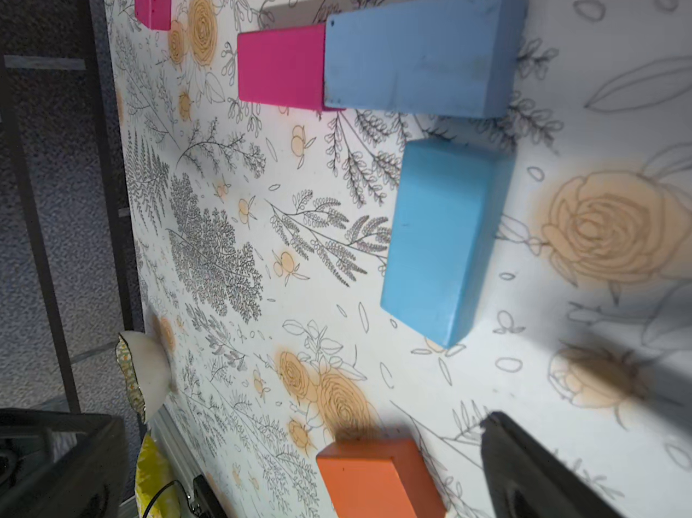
Lining the jaws up with the magenta block at 279,55 requires a translation of 10 mm to the left and 79 mm up.
Lining the jaws up with the blue wooden block at 425,55 requires a translation of 35 mm to the right and 81 mm up.
